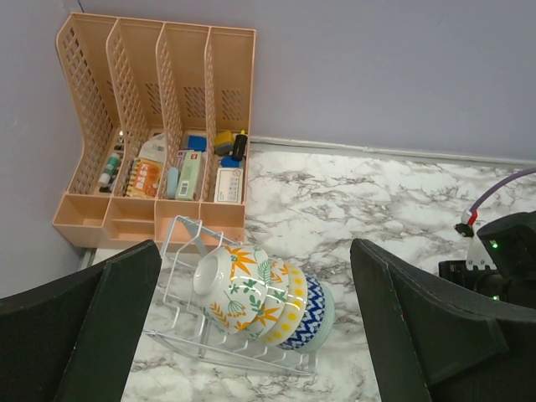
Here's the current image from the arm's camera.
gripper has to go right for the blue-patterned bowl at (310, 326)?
yes
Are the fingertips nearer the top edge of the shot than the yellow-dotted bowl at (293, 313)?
Yes.
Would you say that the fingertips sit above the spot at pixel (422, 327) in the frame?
Yes.
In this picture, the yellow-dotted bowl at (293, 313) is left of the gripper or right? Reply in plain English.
Easy: right.
